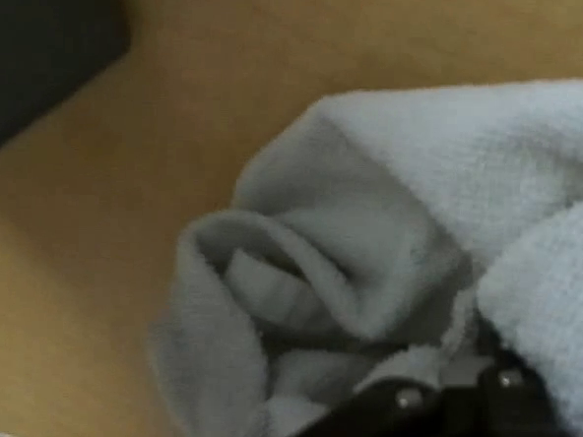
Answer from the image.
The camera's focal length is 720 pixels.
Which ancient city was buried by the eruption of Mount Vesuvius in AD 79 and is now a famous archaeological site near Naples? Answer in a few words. Pompeii
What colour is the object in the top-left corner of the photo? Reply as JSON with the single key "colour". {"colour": "black"}
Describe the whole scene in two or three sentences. A pale grey-white towel lies bunched and folded on a tan, wood-coloured surface, filling much of the right and lower parts of the view. A dark object sits in the top-left corner, and dark parts that look like a gripper show at the bottom right, up against the cloth.
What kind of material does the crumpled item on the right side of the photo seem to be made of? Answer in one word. Fabric
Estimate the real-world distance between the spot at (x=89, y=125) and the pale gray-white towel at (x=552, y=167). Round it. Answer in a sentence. The spot at (x=89, y=125) and the pale gray-white towel at (x=552, y=167) are 18 centimeters apart.
